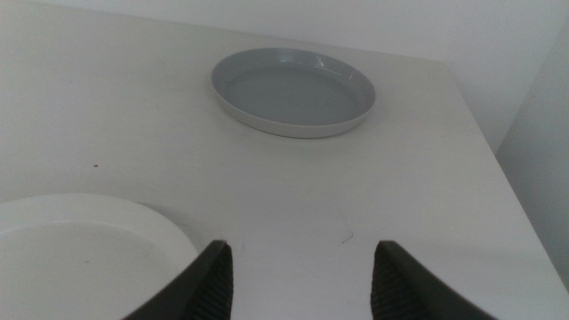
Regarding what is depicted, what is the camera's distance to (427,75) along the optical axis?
572mm

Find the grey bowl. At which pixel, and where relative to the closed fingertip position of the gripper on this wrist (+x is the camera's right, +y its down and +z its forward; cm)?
(293, 89), offset (0.4, -11.6, 36.9)

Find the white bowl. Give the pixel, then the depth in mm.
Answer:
(81, 244), 271 mm

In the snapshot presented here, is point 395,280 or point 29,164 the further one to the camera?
point 29,164

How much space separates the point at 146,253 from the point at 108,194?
7.1cm

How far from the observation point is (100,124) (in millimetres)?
382

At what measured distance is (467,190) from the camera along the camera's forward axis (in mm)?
380

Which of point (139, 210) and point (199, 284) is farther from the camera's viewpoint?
point (139, 210)

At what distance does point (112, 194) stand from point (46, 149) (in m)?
0.08

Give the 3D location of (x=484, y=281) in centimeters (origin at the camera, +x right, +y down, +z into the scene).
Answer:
(14.7, 9.0, 29.7)

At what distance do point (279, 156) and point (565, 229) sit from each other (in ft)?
1.25

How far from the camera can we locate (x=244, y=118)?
0.41m

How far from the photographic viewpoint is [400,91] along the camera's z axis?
0.52 meters

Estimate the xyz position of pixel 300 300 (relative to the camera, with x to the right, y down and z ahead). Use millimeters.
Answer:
(10, 92, 263)

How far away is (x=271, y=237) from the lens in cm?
30.2

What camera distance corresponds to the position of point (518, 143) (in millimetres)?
625

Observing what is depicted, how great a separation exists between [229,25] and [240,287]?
17.48 inches

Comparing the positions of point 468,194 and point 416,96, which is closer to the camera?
point 468,194

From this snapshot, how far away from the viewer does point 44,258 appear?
0.852ft
